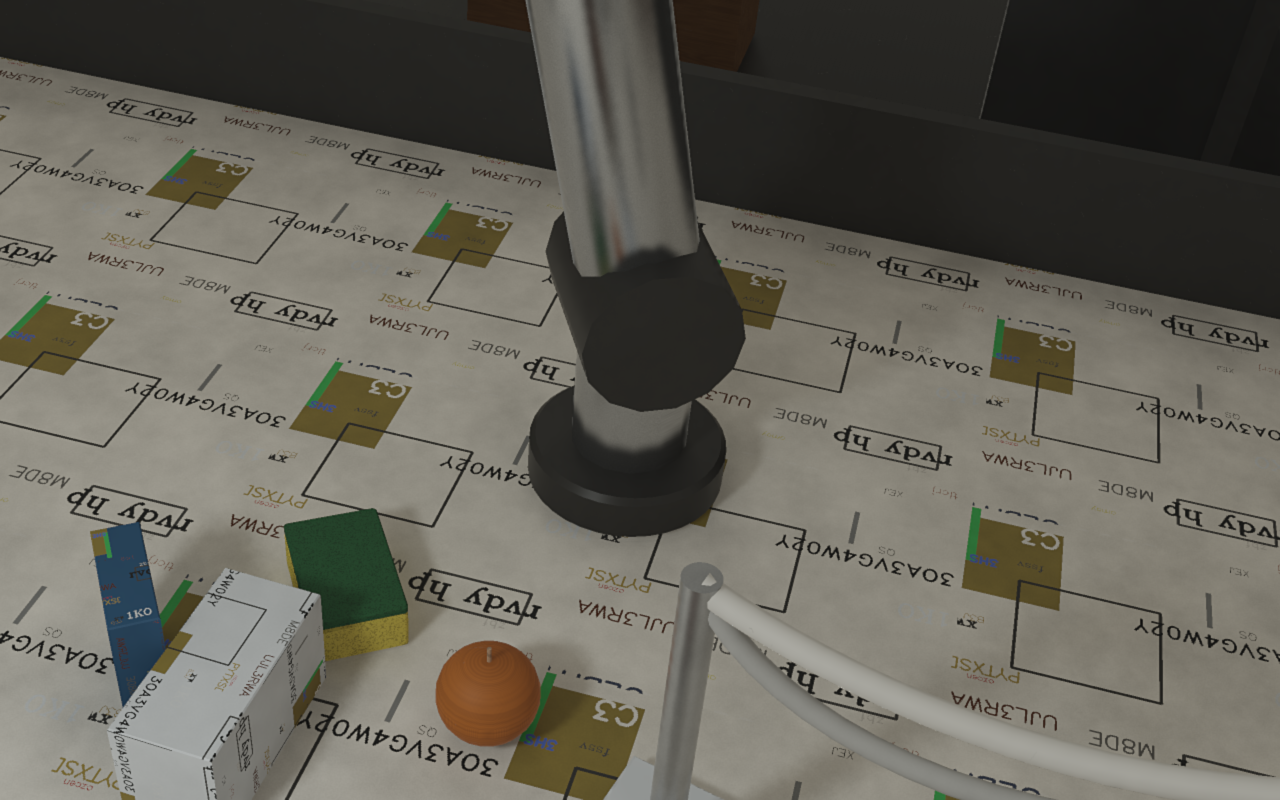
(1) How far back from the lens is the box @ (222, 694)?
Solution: 81.0 cm
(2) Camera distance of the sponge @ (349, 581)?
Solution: 92.9 cm
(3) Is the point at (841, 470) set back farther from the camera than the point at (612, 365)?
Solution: yes
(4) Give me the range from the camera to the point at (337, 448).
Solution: 107.2 cm
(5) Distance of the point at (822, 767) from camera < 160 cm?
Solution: yes
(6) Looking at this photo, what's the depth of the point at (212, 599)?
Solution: 86.0 cm
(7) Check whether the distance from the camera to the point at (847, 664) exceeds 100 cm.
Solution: no
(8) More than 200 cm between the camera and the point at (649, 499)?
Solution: no
